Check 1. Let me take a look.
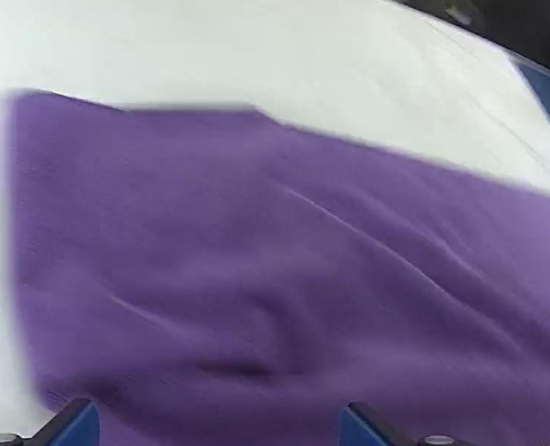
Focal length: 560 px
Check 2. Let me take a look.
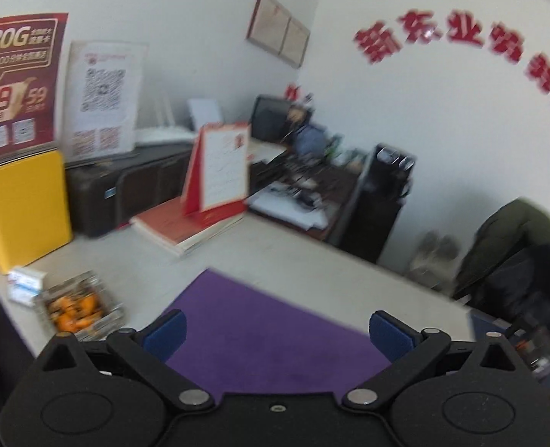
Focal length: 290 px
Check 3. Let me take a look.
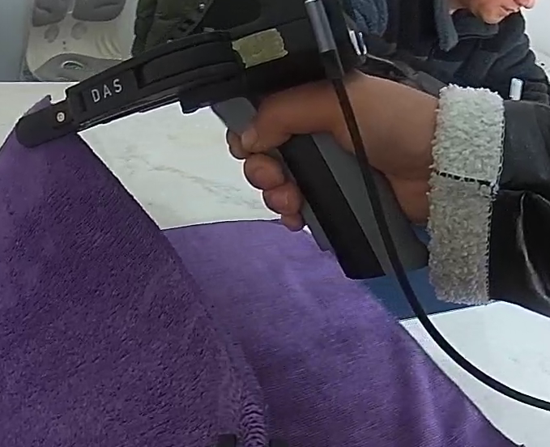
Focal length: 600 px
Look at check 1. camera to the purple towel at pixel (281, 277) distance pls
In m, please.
The depth of the purple towel at pixel (281, 277) is 0.265 m.

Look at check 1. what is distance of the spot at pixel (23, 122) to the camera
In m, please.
The distance from the camera to the spot at pixel (23, 122) is 0.273 m.

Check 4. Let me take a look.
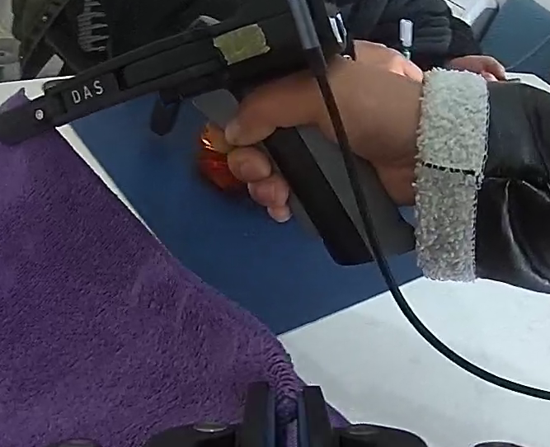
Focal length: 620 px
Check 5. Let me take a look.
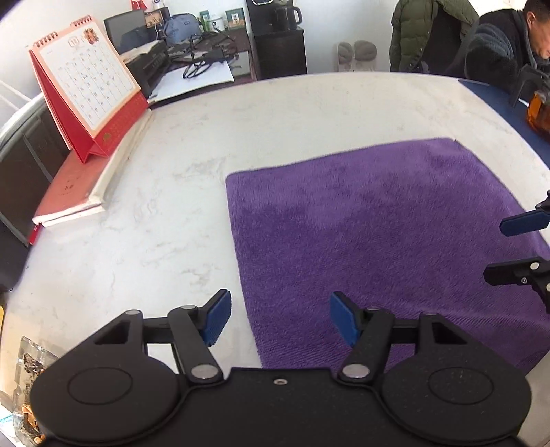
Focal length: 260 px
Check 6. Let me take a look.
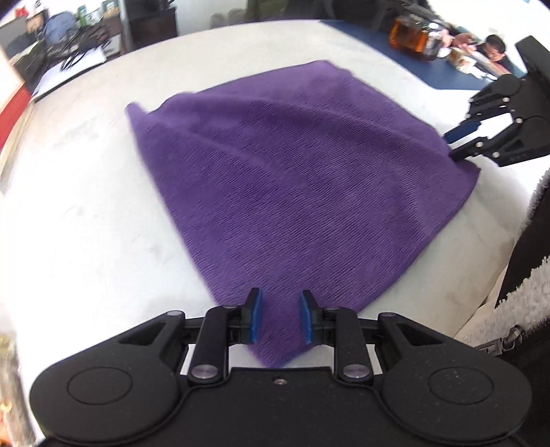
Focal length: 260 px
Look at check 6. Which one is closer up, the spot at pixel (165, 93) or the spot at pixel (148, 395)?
Between the spot at pixel (148, 395) and the spot at pixel (165, 93), the nearer to the camera turns out to be the spot at pixel (148, 395).

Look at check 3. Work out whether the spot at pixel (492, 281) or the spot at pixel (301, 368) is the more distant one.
In terms of distance to the camera, between the spot at pixel (492, 281) and the spot at pixel (301, 368) the larger belongs to the spot at pixel (301, 368).

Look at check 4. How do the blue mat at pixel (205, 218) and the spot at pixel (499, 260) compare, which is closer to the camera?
Out of the blue mat at pixel (205, 218) and the spot at pixel (499, 260), closest to the camera is the spot at pixel (499, 260).

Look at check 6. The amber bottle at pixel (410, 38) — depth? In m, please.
Judging by eye, the amber bottle at pixel (410, 38) is 0.410 m from the camera.

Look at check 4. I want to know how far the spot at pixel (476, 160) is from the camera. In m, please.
The distance between the lens and the spot at pixel (476, 160) is 0.278 m.

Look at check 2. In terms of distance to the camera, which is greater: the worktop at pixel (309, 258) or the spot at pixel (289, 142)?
Of the worktop at pixel (309, 258) and the spot at pixel (289, 142), the more remote from the camera is the spot at pixel (289, 142).

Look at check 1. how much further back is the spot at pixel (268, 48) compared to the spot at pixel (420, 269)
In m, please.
The front-to-back separation from the spot at pixel (420, 269) back to the spot at pixel (268, 48) is 0.099 m.

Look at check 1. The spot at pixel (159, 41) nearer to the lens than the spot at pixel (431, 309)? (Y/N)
N.

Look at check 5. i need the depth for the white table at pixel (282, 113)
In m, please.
Relative to the camera, the white table at pixel (282, 113) sits at a depth of 0.382 m.

